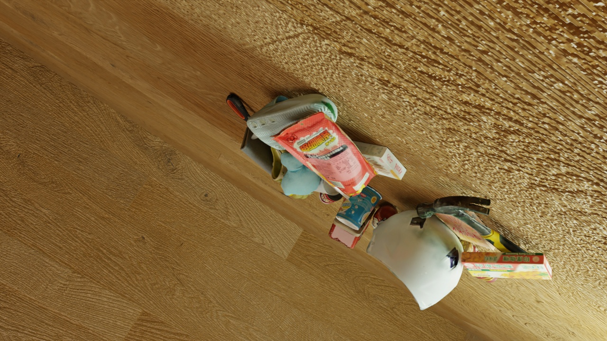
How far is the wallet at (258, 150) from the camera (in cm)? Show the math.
Endpoints: (247, 127), (270, 173)
Actual size ≈ 15.0 cm
Size in pixels = √((270 − 247)² + (173 − 127)²) = 51 px
Focal length ≈ 440 px
Depth = focal length × actual size ÷ size in pixels = 440 × 15.0 ÷ 51 = 129.4 cm
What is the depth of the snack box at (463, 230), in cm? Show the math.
Endpoints: (437, 213), (489, 251)
Actual size ≈ 14.1 cm
Size in pixels = √((489 − 437)² + (251 − 213)²) = 64 px
Depth = focal length × actual size ÷ size in pixels = 440 × 14.1 ÷ 64 = 96.9 cm
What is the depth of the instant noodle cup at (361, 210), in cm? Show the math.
Endpoints: (371, 187), (344, 225)
Actual size ≈ 12.4 cm
Size in pixels = √((371 − 344)² + (225 − 187)²) = 47 px
Depth = focal length × actual size ÷ size in pixels = 440 × 12.4 ÷ 47 = 116.1 cm
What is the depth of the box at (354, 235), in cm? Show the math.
Endpoints: (373, 208), (351, 248)
Actual size ≈ 13.6 cm
Size in pixels = √((373 − 351)² + (248 − 208)²) = 46 px
Depth = focal length × actual size ÷ size in pixels = 440 × 13.6 ÷ 46 = 130.1 cm
